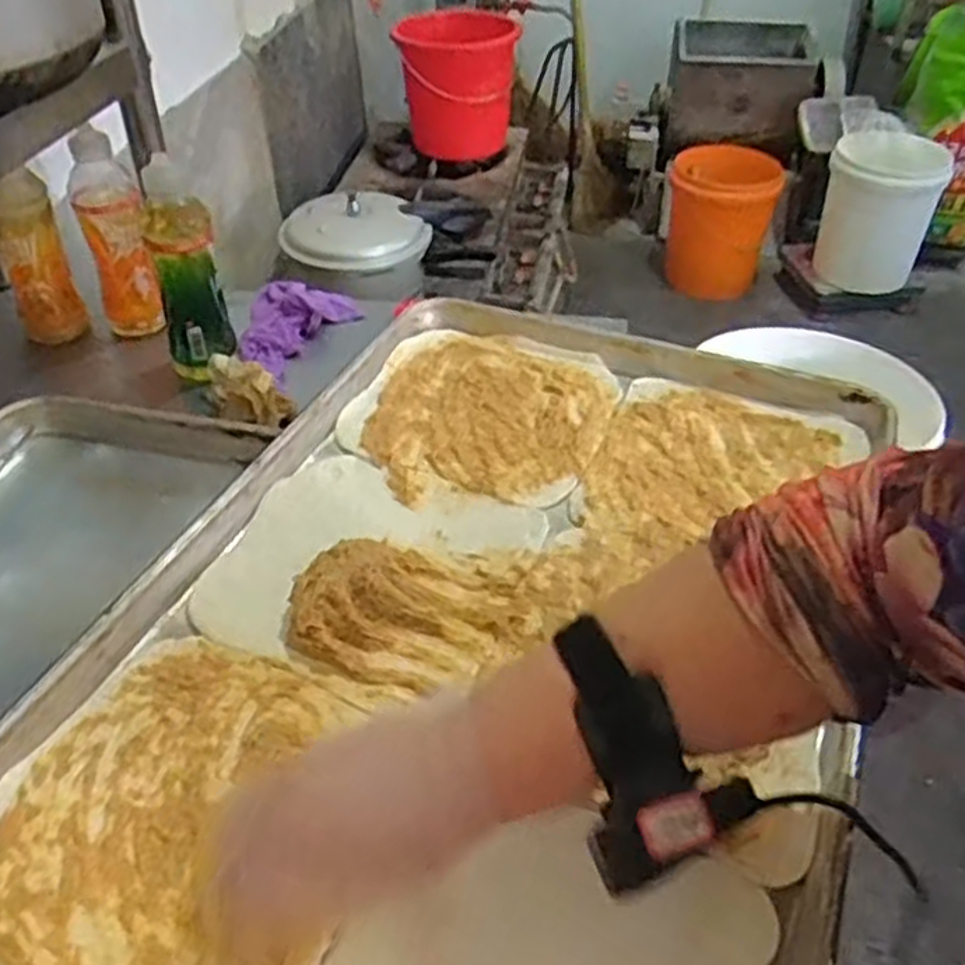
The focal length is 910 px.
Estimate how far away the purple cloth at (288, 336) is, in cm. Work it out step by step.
Opposite edges: (242, 360), (328, 291)
Physical span ≈ 12.8 cm
Apparent span = √((328 - 242)² + (360 - 291)²) = 110 px
Depth = focal length × physical span / apparent span = 910 × 12.8 / 110 = 105.9 cm
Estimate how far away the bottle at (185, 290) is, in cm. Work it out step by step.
Opposite edges: (167, 201), (206, 382)
Physical span ≈ 19.0 cm
Apparent span = √((206 - 167)² + (382 - 201)²) = 185 px
Depth = focal length × physical span / apparent span = 910 × 19.0 / 185 = 93.5 cm
